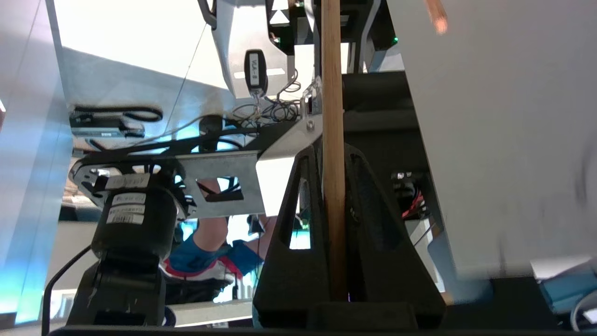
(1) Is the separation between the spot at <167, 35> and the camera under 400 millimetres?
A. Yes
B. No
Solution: B
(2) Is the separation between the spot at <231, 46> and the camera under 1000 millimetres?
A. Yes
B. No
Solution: A
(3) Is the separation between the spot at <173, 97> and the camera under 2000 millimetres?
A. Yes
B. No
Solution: A
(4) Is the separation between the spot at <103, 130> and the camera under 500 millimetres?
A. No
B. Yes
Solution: A
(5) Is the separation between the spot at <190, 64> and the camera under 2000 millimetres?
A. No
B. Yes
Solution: B
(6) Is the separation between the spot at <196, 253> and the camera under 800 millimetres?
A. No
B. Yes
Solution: A
